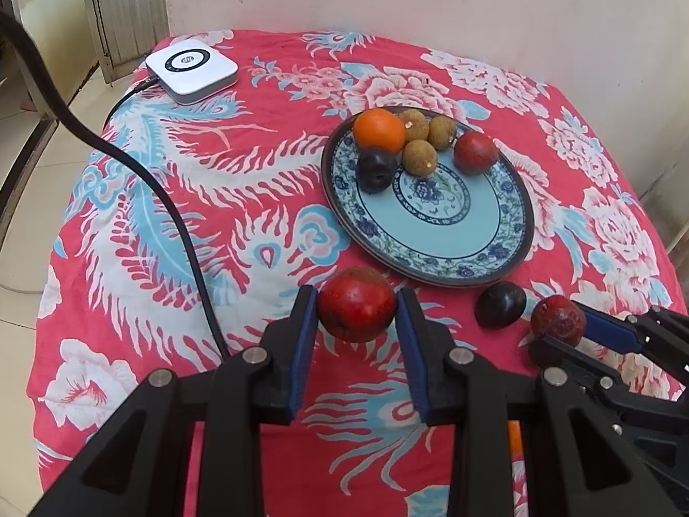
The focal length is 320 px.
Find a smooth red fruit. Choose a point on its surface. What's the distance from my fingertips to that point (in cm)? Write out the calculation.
Where the fingertips would meet: at (353, 297), depth ≈ 13.1 cm
Smooth red fruit: at (357, 303), depth ≈ 10.7 cm
Ahead = object depth - fingertip depth = 10.7 - 13.1 = -2.4 cm
Right of the fingertips ≈ 0.1 cm
Down from the fingertips ≈ -0.4 cm
Straight-line distance = sqrt(ahead^2 + right^2 + down^2) = sqrt((-2.4)^2 + 0.1^2 + (-0.4)^2) = 2.4 cm
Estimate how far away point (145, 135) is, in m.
0.193
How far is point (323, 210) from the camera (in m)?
0.182
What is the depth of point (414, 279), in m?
0.169
